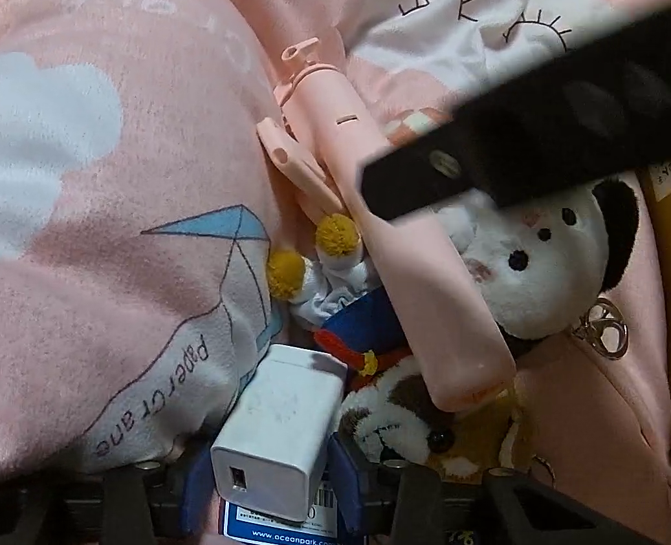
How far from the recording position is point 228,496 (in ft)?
0.472

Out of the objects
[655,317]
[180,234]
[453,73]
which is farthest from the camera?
[453,73]

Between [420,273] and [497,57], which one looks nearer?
[420,273]

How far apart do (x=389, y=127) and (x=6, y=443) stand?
0.613 ft

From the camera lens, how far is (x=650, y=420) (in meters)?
0.197

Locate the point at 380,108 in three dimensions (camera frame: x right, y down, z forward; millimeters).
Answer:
(25, -84, 238)

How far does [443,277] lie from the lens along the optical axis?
15.0cm

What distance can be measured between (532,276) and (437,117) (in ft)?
0.259

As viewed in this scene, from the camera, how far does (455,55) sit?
253 millimetres

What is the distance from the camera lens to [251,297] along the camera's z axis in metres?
0.147

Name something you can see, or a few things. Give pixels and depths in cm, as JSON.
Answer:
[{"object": "duvet", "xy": [26, 298], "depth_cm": 8.7}, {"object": "white charger", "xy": [278, 434], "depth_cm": 13.4}, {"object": "selfie stick", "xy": [415, 260], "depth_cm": 15.4}]

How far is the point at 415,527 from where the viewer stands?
0.074 m

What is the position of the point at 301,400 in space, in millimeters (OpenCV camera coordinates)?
(-11, 41, 152)

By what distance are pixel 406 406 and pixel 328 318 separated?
45mm

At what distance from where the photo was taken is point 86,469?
89 mm

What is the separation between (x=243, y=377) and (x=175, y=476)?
52 millimetres

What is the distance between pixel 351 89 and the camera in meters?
0.212

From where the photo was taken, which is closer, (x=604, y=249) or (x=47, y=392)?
(x=47, y=392)
